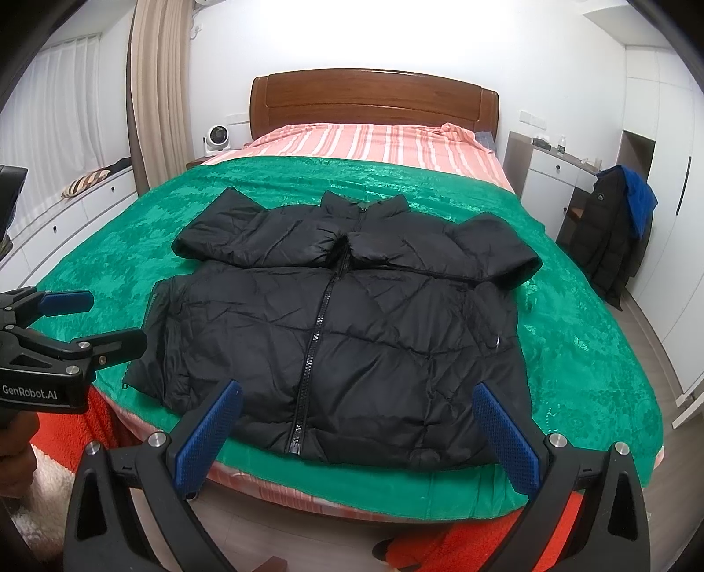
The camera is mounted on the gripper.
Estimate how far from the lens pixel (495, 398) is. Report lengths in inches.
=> The camera is 3.7 in from pixel (495, 398).
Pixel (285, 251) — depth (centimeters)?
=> Pixel (285, 251) sits about 40.6 cm away.
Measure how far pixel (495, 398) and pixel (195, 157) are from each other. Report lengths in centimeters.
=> That's roughly 304.7 cm.
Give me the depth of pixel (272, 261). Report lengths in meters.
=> Looks like 0.402 m.
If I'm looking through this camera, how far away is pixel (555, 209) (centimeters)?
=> The depth is 153.6 cm.
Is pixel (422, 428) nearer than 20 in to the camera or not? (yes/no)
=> Yes.
